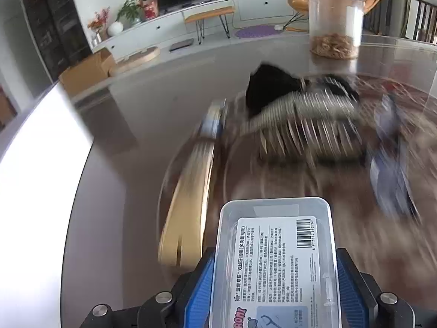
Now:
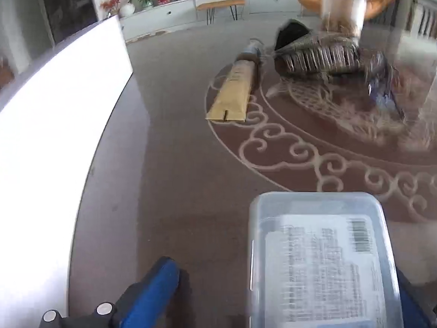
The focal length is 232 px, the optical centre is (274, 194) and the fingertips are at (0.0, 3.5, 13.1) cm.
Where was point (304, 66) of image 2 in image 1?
[282, 149]
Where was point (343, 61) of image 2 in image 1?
[333, 140]
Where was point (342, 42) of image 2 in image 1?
[329, 114]
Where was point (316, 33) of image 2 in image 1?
[293, 98]
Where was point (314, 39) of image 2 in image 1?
[291, 107]
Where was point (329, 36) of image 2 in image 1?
[310, 104]
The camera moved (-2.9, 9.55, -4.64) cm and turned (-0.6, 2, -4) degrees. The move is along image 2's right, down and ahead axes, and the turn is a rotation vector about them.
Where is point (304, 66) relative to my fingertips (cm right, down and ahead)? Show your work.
Same point in image 1: (282, 149)
Lens distortion: too large to triangulate
Depth by eye: about 20.7 cm
Right of the camera: about 3.1 cm
Down from the camera: about -12.9 cm
From the fingertips = (right, down, depth) - fingertips = (3.1, -12.9, 20.7) - (0.0, 3.5, 13.1) = (3.1, -16.4, 7.6) cm
Would the fingertips close on that exact spot? no
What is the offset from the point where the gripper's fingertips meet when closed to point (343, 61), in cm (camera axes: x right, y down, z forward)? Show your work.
Same point in image 1: (333, 140)
Lens distortion: too large to triangulate
Depth by eye: about 18.7 cm
Right of the camera: about 6.6 cm
Down from the camera: about -12.6 cm
From the fingertips = (right, down, depth) - fingertips = (6.6, -12.6, 18.7) - (0.0, 3.5, 13.1) = (6.6, -16.1, 5.6) cm
Would the fingertips close on that exact spot? no
